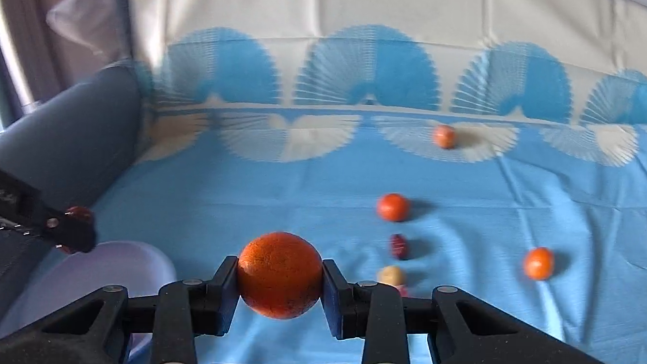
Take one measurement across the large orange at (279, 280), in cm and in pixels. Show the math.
True size ≈ 3.2 cm
Edge pixels: (279, 232), (279, 318)
Size in the image = 318 - 232 = 86 px
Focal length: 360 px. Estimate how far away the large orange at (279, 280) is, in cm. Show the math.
Distance = focal length · true size / size in the image = 360 · 3.2 / 86 = 13.4 cm
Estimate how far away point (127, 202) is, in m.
0.532
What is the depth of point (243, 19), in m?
0.625
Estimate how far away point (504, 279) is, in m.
0.320
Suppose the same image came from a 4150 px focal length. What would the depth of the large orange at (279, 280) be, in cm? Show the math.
Distance = focal length · true size / size in the image = 4150 · 3.2 / 86 = 154.4 cm
